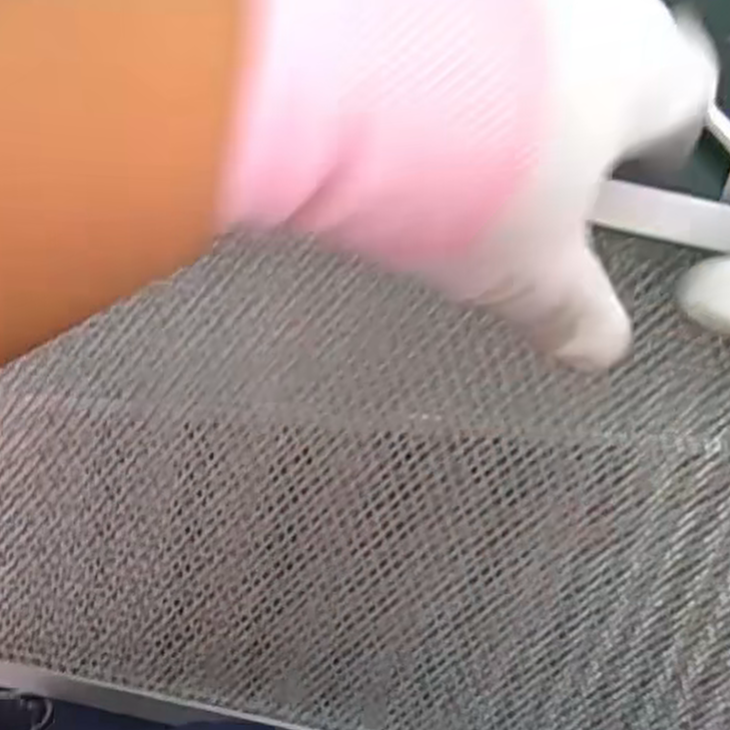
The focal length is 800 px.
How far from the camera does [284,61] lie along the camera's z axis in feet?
0.409

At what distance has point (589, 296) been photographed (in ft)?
0.658

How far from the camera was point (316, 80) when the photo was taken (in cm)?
12.8

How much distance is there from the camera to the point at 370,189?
0.144 meters

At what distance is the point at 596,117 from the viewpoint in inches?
6.48
